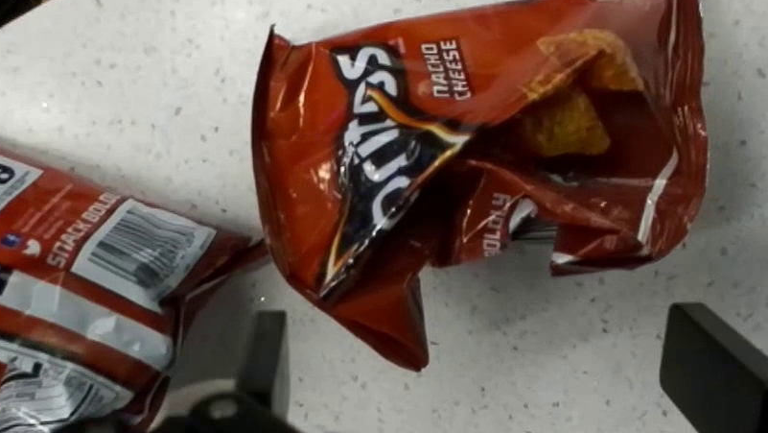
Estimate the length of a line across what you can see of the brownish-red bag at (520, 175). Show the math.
Real size ≈ 13.6 cm
Opposite edges: (261, 212), (705, 149)
Apparent size = √((705 - 261)² + (212 - 149)²) = 448 px
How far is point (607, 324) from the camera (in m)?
0.26
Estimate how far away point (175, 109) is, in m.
0.26
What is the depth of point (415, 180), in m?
0.19
